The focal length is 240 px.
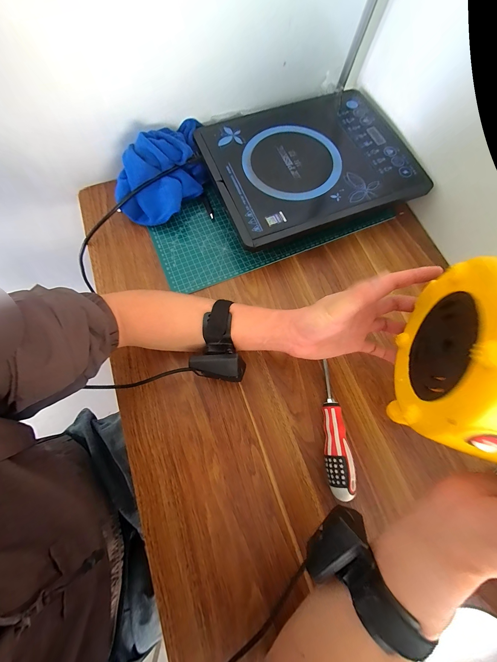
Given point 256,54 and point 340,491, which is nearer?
point 340,491

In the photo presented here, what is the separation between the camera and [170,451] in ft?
1.106

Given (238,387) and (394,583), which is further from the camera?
(238,387)

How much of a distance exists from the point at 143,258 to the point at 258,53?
0.386 metres

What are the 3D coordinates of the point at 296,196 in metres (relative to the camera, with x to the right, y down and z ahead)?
(0.079, -0.219, 0.398)

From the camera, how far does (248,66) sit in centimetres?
41.4

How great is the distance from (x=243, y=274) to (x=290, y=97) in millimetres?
383

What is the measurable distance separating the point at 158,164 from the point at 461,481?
1.868ft

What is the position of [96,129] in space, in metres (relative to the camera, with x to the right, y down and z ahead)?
(-0.254, -0.338, 0.410)

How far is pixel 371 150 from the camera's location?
0.438m

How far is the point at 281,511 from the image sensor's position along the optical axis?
0.318m

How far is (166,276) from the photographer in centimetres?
42.2

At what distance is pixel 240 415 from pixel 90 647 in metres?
0.246

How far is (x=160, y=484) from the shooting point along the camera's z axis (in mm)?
324

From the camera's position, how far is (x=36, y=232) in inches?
21.47

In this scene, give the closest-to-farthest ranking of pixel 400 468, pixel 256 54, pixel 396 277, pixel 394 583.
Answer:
pixel 394 583 < pixel 396 277 < pixel 400 468 < pixel 256 54

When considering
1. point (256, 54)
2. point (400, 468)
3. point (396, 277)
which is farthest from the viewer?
point (256, 54)

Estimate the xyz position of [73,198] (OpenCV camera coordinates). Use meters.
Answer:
(-0.369, -0.279, 0.514)

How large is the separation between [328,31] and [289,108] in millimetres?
109

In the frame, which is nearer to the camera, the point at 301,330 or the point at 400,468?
the point at 301,330

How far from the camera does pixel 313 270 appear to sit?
17.04 inches

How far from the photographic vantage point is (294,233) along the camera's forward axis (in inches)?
14.94

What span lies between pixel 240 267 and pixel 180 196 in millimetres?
173
